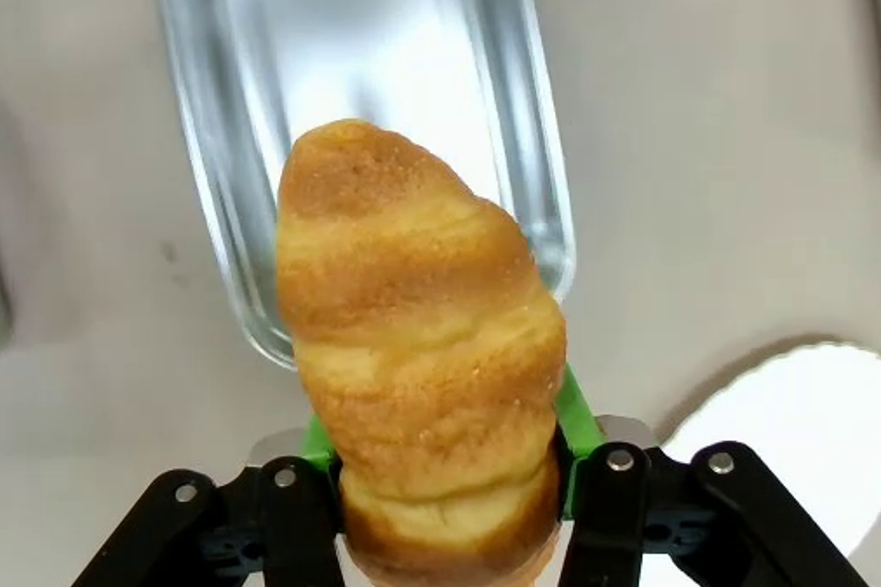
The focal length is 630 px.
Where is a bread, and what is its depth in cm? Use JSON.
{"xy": [423, 317], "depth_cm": 10.3}
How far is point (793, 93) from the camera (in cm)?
27.5
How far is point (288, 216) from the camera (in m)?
0.111
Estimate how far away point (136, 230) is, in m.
0.274
